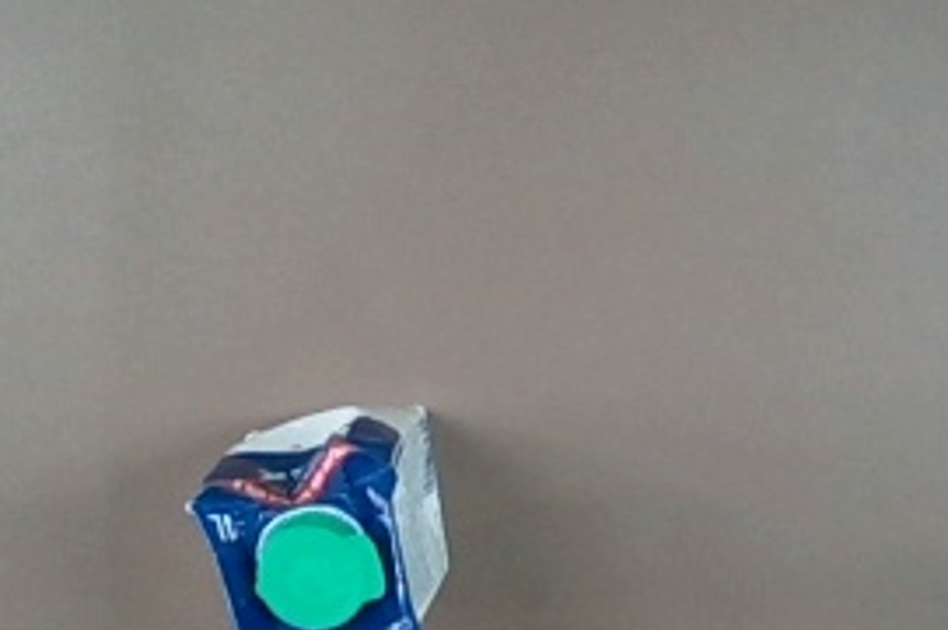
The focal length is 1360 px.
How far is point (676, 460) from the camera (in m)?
0.559
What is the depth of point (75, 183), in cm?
53.6
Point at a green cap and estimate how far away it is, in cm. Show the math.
Position in the image: (316, 565)
Endpoints: (257, 570), (383, 570)
Size in the image = 383 - 257 = 126 px
Actual size ≈ 3.4 cm
Distance = focal length * actual size / size in the image = 1360 * 3.4 / 126 = 36.7 cm
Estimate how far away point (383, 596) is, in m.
0.366
